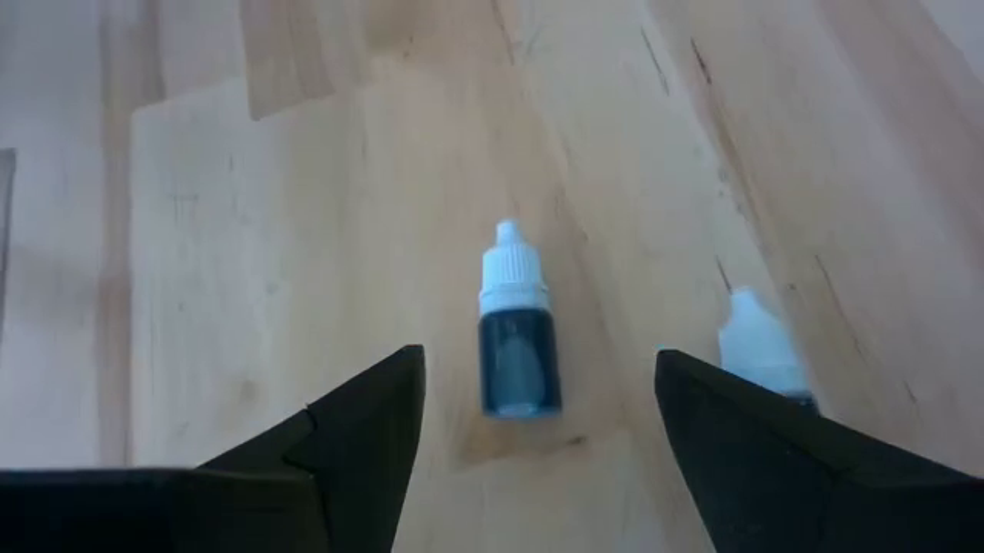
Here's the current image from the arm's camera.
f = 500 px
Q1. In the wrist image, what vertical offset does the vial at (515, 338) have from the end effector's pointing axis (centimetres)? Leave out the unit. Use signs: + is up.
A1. +0.5

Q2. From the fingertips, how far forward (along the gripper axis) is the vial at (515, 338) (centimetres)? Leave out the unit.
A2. 0.5

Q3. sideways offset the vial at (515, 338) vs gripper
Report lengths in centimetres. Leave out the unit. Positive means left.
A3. +0.6

